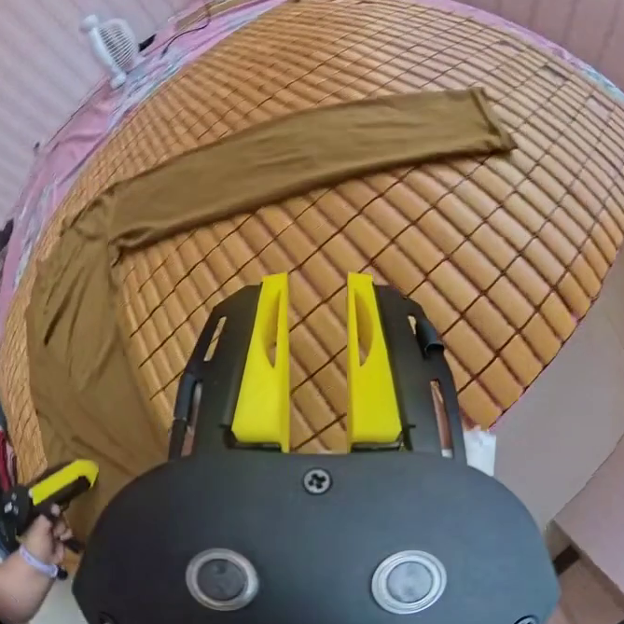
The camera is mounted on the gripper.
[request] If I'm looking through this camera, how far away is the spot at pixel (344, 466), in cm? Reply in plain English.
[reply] It's roughly 5.0 centimeters from the lens.
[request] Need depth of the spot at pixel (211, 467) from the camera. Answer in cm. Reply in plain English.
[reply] The depth is 5.0 centimeters.
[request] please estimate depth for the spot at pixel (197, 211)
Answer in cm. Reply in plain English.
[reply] 34.2 centimeters from the camera.
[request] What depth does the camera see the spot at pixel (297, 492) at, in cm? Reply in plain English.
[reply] Close to 4.6 centimeters.
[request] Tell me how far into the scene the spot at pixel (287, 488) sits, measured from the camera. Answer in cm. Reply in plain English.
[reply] 4.7 centimeters, roughly.
